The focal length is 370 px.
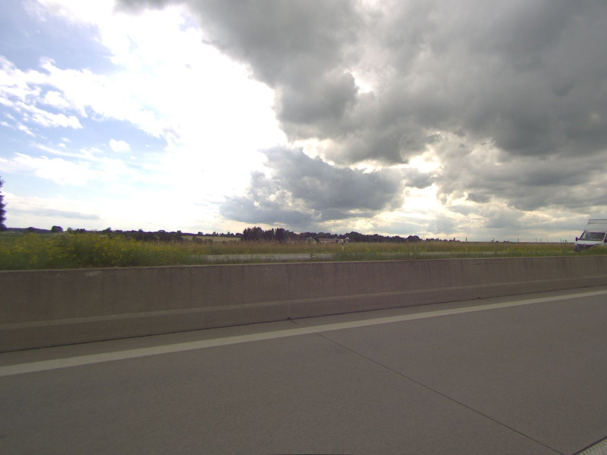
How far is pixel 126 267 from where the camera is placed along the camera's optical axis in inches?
208

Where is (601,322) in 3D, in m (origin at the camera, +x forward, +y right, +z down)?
(6.29, 5.14, 1.57)

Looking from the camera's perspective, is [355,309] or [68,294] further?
[355,309]

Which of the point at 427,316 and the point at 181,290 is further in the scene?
the point at 427,316

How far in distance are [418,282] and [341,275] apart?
1970mm

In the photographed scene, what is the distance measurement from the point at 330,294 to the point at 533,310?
3.99 metres

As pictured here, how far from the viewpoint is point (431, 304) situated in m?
7.41

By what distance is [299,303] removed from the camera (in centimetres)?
640

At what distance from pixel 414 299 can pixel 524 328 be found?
2266 mm

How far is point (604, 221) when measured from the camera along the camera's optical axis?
32.6m

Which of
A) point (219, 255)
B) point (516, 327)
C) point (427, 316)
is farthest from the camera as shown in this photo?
point (219, 255)

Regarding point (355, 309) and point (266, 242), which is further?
point (266, 242)

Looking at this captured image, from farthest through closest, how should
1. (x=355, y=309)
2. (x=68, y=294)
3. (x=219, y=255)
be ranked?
(x=219, y=255), (x=355, y=309), (x=68, y=294)

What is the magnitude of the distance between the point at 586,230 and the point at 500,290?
31.9 m

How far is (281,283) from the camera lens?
6378mm

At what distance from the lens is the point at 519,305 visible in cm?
760

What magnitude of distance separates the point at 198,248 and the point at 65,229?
218 cm

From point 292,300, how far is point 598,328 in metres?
4.90

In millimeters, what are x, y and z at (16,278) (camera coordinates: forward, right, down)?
(4681, -3510, 606)

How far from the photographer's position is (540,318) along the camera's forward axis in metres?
6.42

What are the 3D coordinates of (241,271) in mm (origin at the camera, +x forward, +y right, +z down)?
(6067, -993, 684)

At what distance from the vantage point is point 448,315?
6576 millimetres

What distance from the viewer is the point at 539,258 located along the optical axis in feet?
33.6
